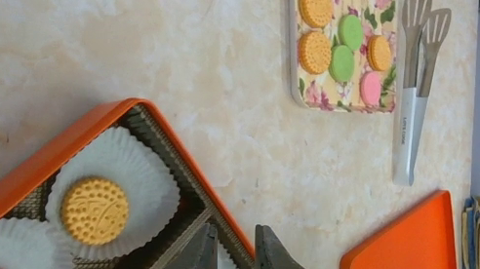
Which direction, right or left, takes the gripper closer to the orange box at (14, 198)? Left.
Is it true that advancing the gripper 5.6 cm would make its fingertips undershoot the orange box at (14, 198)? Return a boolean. True
